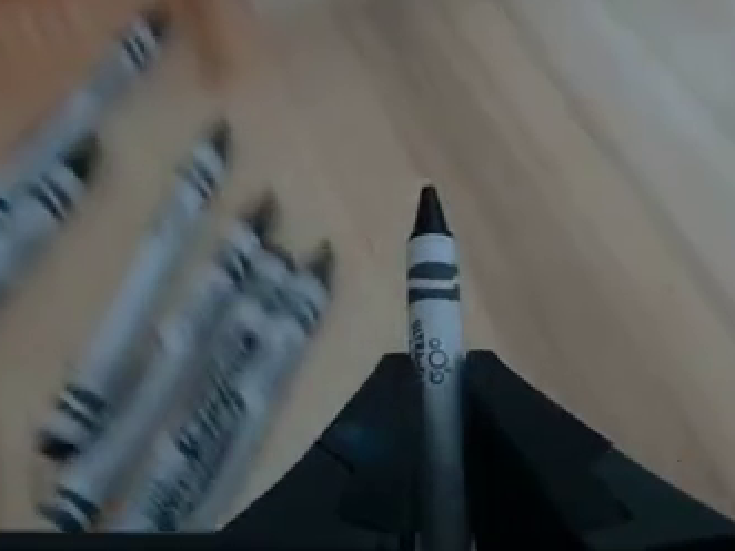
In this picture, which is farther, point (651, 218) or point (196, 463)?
point (651, 218)

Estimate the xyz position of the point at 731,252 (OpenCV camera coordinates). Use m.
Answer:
(0.088, -0.006, 0.173)

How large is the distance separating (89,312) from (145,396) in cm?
2.7

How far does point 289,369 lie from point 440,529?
0.071m

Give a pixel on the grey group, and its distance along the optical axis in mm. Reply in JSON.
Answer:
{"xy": [180, 347], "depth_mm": 155}

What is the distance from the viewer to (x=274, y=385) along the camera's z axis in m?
0.153

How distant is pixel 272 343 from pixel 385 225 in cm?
4.1

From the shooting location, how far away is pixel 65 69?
0.201 metres

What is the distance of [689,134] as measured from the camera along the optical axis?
192 millimetres

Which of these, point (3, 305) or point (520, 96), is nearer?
point (3, 305)

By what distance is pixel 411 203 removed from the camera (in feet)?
0.587

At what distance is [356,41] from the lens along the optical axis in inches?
8.19

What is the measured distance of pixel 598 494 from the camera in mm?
65

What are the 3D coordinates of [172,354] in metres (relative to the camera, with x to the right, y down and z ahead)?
(-0.042, 0.017, 0.155)

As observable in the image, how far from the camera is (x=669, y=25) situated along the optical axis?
0.213 metres

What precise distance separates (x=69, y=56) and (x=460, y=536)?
0.177 m

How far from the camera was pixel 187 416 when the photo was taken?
146 mm

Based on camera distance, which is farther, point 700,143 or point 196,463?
point 700,143
